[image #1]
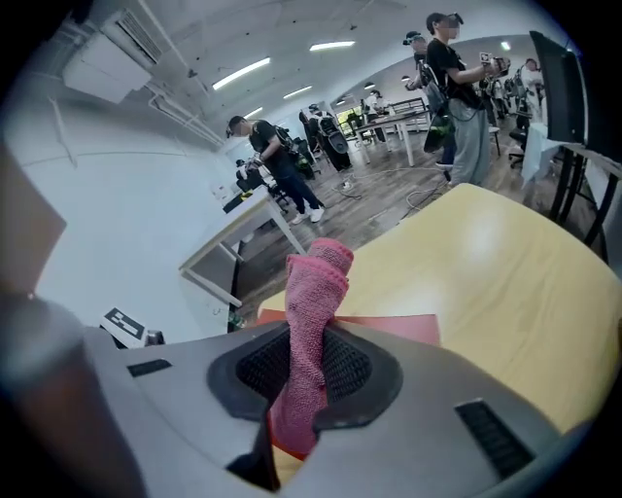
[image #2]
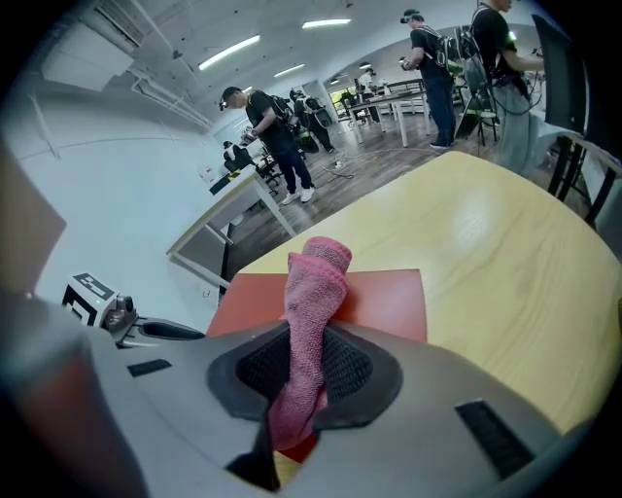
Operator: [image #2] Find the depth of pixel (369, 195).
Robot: 26.1 centimetres
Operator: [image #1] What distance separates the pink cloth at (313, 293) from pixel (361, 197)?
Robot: 199.1 centimetres
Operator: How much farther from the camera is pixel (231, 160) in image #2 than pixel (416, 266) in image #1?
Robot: 207.6 centimetres
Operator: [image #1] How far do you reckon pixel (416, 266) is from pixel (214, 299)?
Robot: 160.6 centimetres
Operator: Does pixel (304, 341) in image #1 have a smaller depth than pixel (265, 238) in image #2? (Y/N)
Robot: Y
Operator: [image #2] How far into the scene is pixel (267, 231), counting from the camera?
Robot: 186.2 centimetres
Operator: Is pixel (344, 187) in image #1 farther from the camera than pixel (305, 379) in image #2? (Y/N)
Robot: Y
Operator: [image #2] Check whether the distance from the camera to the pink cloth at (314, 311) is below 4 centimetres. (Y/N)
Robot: N
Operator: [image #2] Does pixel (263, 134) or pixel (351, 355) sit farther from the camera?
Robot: pixel (263, 134)
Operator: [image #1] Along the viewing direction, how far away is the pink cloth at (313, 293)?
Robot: 9.3 centimetres
